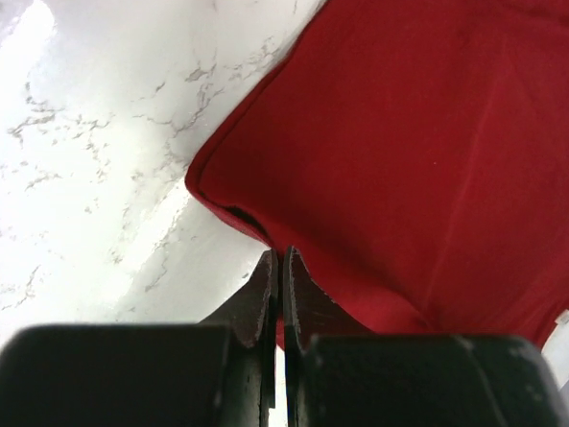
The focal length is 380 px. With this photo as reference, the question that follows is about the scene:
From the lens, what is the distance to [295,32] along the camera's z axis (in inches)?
9.08

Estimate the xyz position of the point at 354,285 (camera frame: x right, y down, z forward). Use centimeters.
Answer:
(6.2, 6.3, 33.2)

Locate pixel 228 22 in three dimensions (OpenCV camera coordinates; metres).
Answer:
(-0.032, -0.109, 0.213)

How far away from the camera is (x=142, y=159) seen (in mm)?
225

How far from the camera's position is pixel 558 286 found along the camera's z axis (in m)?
0.523

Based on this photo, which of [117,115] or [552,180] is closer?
[117,115]

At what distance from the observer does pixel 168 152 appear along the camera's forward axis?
22.9cm

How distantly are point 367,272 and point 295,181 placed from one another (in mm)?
125

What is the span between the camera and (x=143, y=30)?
0.197 m

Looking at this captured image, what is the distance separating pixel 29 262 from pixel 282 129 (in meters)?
0.176

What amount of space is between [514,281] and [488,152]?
0.691 feet

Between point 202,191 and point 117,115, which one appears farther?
point 202,191

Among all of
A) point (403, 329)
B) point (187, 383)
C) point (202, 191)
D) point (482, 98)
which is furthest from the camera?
point (403, 329)

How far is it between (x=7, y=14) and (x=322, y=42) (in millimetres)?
168

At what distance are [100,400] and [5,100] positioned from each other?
0.211m

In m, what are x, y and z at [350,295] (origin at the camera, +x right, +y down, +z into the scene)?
(0.058, 0.071, 0.329)

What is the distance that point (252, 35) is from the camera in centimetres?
22.1

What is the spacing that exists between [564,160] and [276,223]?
13.43 inches

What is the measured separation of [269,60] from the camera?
23.2 cm

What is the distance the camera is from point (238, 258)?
283mm

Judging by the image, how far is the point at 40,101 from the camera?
192 millimetres

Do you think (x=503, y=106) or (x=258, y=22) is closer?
(x=258, y=22)

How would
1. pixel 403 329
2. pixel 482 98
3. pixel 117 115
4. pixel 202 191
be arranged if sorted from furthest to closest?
1. pixel 403 329
2. pixel 482 98
3. pixel 202 191
4. pixel 117 115
